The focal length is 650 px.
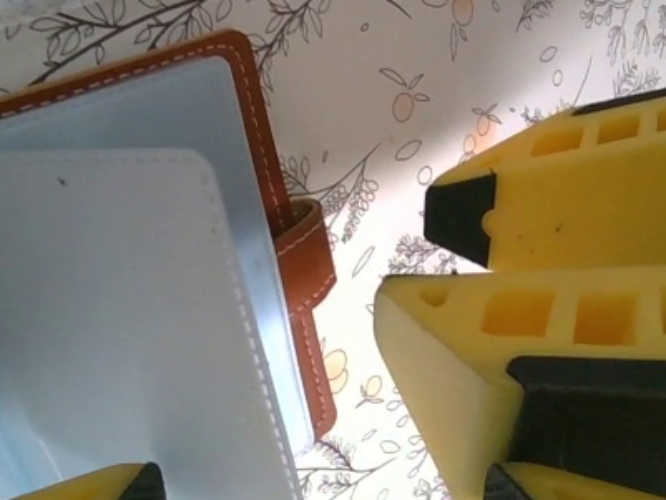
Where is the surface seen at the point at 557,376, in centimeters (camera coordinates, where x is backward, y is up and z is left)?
(-8.2, -1.6, -2.8)

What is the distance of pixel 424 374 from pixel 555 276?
25 millimetres

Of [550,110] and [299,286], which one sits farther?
[550,110]

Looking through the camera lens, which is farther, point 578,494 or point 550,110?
point 550,110

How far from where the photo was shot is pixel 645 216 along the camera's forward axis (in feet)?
0.42

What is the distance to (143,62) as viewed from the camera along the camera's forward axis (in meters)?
0.12

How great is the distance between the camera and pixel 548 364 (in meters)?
0.08

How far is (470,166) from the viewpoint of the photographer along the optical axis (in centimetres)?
13.9

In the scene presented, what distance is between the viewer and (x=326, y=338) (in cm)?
17.5

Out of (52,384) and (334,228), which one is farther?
(334,228)

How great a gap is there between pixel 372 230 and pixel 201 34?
0.239 feet

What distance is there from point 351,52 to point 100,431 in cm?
10.9

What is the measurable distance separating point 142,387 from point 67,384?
15mm

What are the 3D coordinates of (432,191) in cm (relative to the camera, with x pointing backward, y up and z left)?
(-13.9, 1.2, -2.1)

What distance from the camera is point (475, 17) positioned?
19.4cm

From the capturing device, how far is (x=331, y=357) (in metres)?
0.18

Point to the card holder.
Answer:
[137, 338]

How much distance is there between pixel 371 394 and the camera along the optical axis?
0.19 metres
